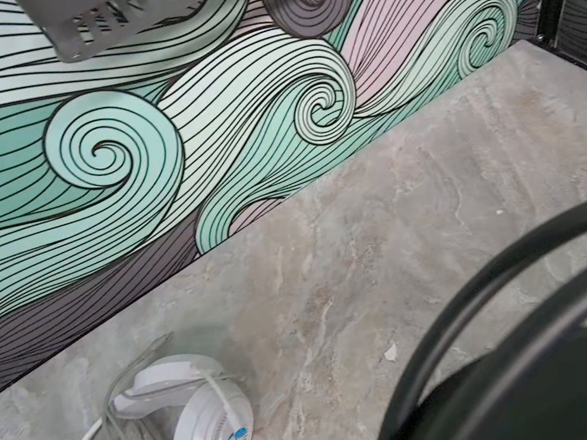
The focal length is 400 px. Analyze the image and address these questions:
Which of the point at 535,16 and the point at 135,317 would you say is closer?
the point at 135,317

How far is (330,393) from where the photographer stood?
46.2 cm

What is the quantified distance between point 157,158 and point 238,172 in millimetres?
113

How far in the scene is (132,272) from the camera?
0.660 metres

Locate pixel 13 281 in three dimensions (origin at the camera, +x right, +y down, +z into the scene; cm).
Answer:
(-34.5, 7.9, 59.3)

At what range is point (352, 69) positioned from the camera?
0.643 m

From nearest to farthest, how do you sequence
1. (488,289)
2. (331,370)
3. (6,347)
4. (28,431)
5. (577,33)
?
1. (488,289)
2. (331,370)
3. (28,431)
4. (6,347)
5. (577,33)

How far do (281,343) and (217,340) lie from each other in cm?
9.3

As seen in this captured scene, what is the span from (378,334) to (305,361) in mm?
98

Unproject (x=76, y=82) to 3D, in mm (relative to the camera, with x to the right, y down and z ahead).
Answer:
(-223, -133, 512)

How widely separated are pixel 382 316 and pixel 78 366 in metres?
0.434

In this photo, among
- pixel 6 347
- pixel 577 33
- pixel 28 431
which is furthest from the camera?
pixel 577 33

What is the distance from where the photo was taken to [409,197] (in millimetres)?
599

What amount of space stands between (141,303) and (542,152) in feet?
2.114

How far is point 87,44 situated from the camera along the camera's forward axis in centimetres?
35.1

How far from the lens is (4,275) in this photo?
0.585 meters

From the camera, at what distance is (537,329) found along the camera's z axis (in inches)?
2.11

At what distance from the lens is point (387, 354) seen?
1.526 feet

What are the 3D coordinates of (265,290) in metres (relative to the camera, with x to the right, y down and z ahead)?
(-0.035, 0.097, 0.586)

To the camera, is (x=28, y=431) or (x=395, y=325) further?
(x=28, y=431)

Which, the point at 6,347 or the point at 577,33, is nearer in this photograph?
the point at 6,347

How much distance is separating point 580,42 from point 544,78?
13.9cm

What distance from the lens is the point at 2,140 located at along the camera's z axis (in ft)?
1.675
